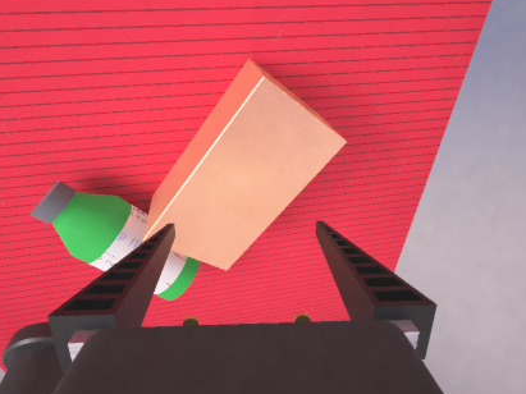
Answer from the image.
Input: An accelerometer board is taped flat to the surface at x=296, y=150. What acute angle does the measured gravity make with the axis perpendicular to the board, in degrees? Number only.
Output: 0
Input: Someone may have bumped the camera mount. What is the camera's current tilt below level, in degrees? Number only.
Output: 52
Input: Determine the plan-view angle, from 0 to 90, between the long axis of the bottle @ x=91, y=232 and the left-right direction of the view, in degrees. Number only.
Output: 50
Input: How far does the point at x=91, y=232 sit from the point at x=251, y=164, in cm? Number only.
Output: 12.6
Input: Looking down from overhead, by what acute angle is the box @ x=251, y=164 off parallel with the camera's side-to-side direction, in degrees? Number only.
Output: 51
